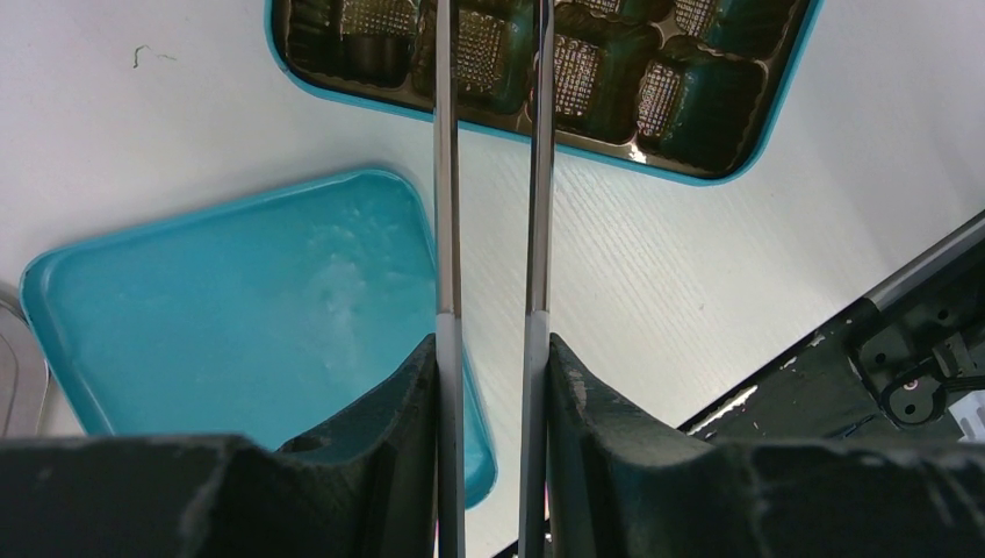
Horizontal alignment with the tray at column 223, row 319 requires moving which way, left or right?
Left.

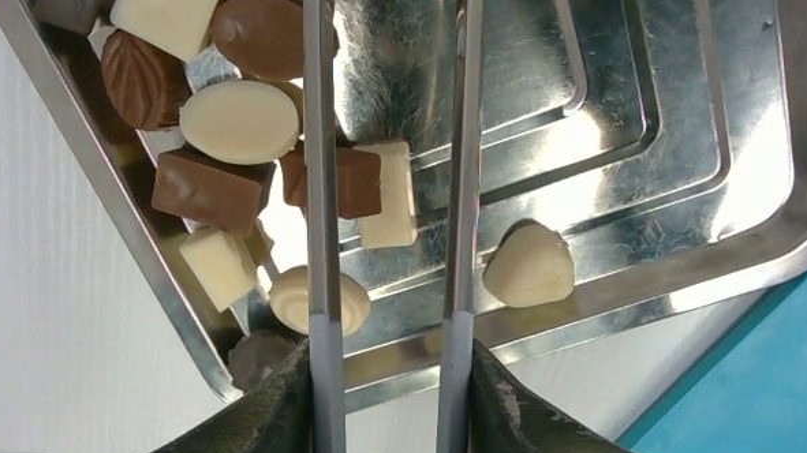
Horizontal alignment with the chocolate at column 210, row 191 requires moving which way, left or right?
Left.

